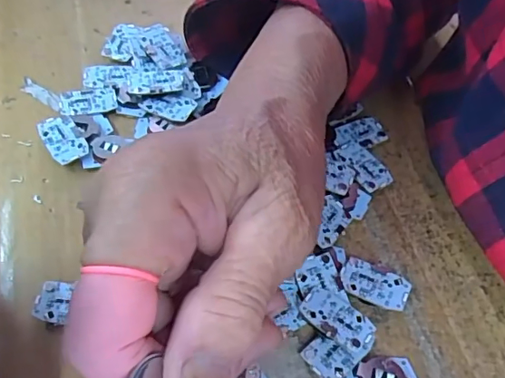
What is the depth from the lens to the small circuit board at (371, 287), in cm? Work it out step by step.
Edges: (340, 272), (408, 297)
True size across the view ≈ 3.2 cm
Apparent size = √((408 - 340)² + (297 - 272)²) = 72 px
Focal length ≈ 520 px
Distance = focal length · true size / apparent size = 520 · 3.2 / 72 = 23.1 cm
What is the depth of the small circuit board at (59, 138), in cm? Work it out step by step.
Edges: (49, 117), (77, 161)
True size across the view ≈ 2.6 cm
Apparent size = √((77 - 49)² + (161 - 117)²) = 52 px
Distance = focal length · true size / apparent size = 520 · 2.6 / 52 = 26.0 cm
